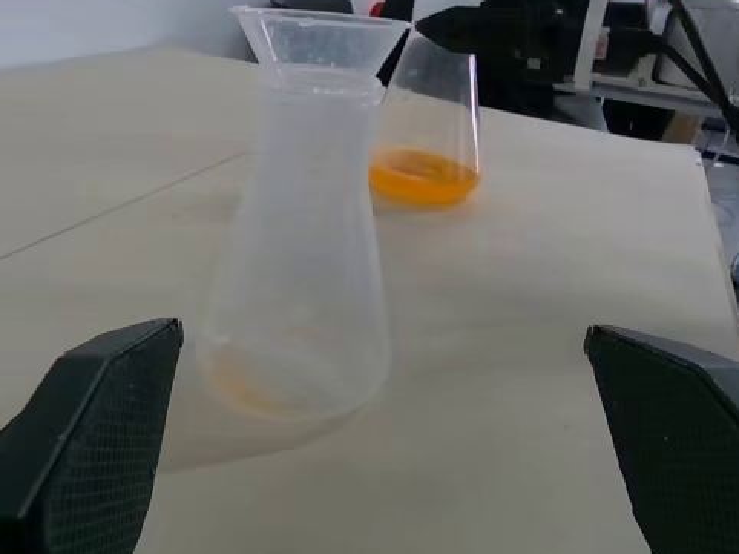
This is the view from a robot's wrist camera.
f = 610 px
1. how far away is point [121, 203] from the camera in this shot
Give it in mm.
~405 mm
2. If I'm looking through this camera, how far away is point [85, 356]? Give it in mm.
~74 mm
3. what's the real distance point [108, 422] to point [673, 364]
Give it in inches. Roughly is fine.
~3 in
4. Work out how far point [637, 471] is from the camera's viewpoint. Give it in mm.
~86 mm
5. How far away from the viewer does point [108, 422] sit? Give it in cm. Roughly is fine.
~7 cm
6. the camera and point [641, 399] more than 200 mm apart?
No
